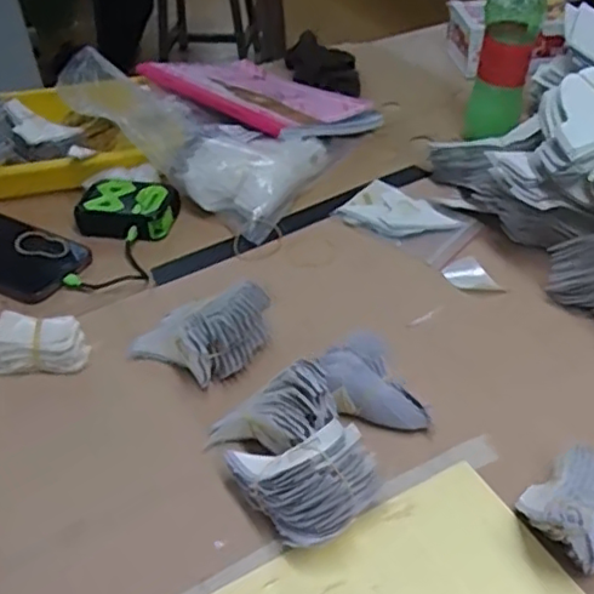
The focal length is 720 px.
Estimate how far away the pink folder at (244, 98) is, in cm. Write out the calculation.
Opposite edges: (143, 63), (358, 134)
True size ≈ 27.0 cm
Apparent size = √((358 − 143)² + (134 − 63)²) = 226 px
Distance = focal length × true size / apparent size = 720 × 27.0 / 226 = 86.0 cm
